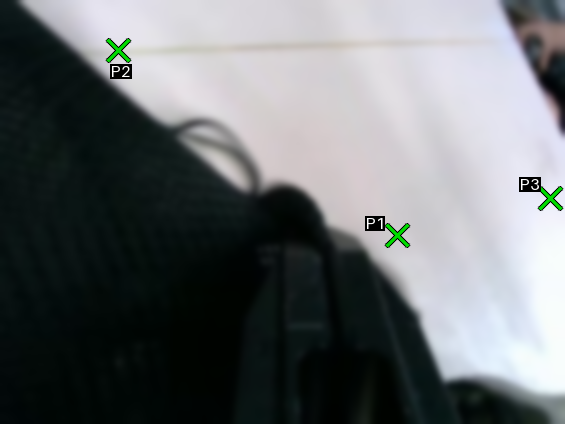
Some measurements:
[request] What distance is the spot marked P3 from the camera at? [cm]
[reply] 42.9
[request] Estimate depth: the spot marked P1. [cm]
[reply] 23.5
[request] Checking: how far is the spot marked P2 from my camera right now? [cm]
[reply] 15.0
